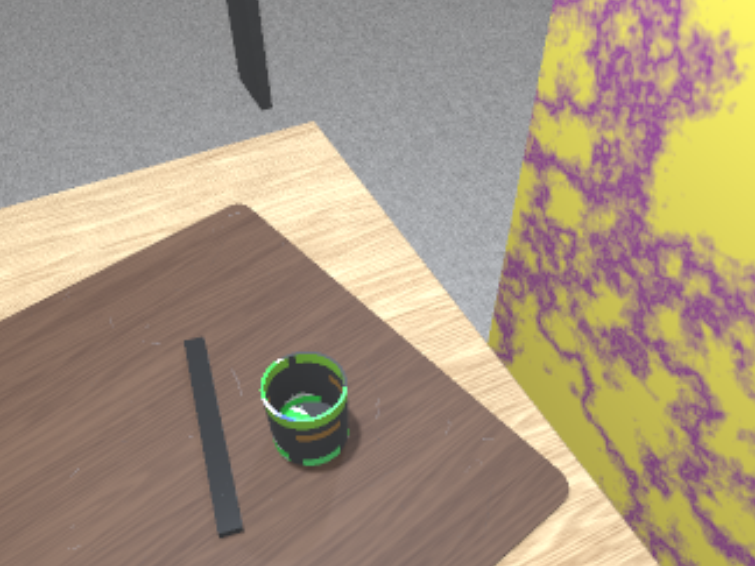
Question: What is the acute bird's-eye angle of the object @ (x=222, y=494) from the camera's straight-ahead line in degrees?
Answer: 18

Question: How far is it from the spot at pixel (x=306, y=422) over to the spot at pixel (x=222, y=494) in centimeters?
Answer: 8

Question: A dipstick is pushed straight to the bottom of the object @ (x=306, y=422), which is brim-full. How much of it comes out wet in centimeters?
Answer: 5

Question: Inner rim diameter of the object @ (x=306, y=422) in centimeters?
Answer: 5

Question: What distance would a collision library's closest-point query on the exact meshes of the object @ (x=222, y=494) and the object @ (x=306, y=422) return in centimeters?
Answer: 3

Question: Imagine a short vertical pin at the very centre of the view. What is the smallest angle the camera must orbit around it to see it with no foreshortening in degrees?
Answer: 45

